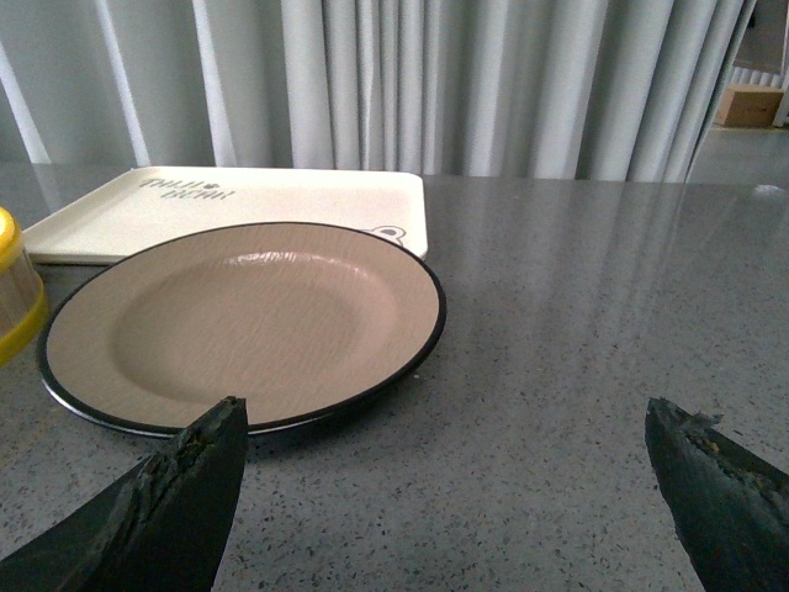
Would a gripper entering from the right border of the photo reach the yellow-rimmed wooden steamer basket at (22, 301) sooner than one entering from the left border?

No

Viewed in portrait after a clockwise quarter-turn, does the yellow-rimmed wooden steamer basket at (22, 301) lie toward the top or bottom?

Top

